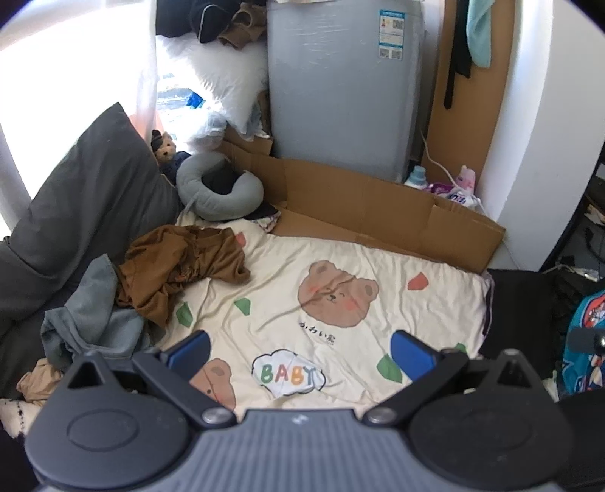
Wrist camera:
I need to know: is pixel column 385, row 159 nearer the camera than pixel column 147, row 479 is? No
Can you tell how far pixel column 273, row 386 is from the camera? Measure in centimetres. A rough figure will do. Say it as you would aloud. Fifty-eight centimetres
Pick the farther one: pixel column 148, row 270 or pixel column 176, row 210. Pixel column 176, row 210
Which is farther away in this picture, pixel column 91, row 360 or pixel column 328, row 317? Pixel column 328, row 317
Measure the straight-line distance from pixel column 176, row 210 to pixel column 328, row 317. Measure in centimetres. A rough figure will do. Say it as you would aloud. Fifty-seven centimetres
